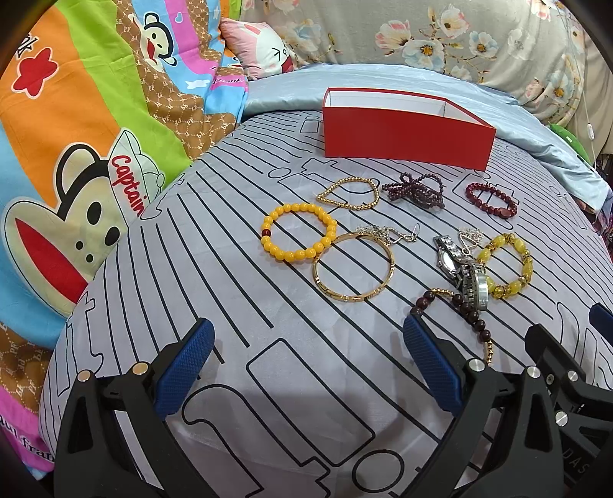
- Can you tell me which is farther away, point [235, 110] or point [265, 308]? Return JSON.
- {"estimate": "point [235, 110]"}
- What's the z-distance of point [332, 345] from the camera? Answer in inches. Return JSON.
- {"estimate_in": 4.9}
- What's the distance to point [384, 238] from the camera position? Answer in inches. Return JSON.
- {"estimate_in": 7.0}
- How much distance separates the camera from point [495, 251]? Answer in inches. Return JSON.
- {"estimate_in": 6.2}
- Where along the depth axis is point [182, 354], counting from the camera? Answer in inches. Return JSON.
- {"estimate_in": 3.2}
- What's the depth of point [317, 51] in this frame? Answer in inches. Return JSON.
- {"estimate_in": 35.0}
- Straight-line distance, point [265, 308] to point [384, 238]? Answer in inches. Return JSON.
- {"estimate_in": 4.1}
